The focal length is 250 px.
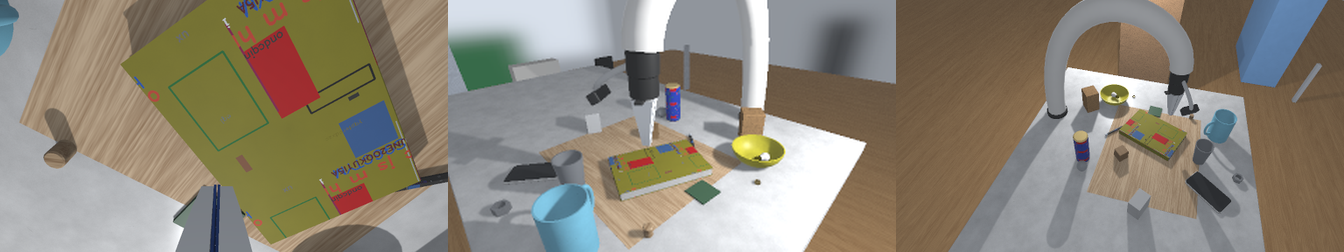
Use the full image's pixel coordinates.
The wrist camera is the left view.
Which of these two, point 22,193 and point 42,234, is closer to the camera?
point 22,193

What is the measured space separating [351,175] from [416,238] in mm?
162

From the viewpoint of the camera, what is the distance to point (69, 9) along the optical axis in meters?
0.192

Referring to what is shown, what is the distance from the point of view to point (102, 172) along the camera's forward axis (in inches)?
10.28

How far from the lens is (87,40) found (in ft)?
0.663

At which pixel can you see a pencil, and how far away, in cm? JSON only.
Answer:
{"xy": [428, 181], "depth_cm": 25.8}

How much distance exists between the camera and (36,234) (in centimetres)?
30.1

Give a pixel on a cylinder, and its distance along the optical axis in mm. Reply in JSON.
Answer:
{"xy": [60, 154], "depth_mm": 225}

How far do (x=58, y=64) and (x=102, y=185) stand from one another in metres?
0.128

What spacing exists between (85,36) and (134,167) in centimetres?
12.8

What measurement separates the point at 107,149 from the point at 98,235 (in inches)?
4.93

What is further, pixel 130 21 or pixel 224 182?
pixel 224 182

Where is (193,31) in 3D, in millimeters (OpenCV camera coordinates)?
(-21, -67, 179)

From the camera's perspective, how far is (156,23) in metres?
0.197

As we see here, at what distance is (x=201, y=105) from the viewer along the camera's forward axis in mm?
205

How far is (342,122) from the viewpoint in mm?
212

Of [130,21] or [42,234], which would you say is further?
[42,234]

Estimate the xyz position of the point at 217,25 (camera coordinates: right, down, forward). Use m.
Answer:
(-0.005, -0.071, 0.177)

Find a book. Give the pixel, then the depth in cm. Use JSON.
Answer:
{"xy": [280, 107], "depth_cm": 20.6}

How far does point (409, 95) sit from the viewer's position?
22.5 cm
